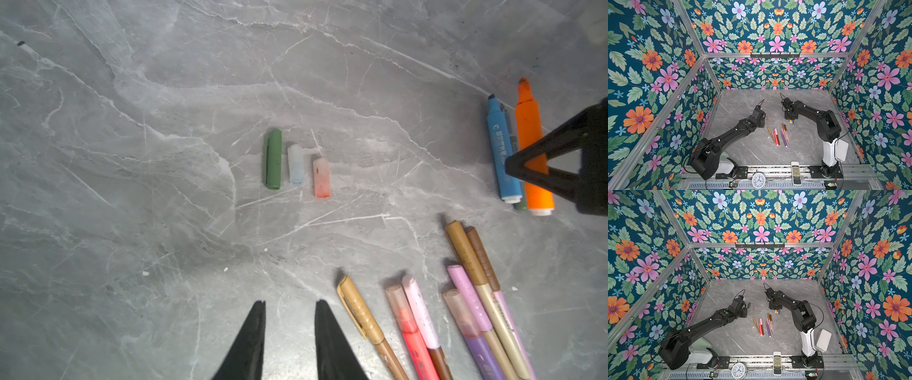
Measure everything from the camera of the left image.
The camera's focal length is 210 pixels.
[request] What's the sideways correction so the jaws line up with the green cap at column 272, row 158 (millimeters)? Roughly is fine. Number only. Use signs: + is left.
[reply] 16
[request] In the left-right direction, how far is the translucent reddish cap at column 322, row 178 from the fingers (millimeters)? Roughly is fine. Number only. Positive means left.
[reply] -32
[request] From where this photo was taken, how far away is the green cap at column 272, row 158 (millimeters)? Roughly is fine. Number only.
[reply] 211
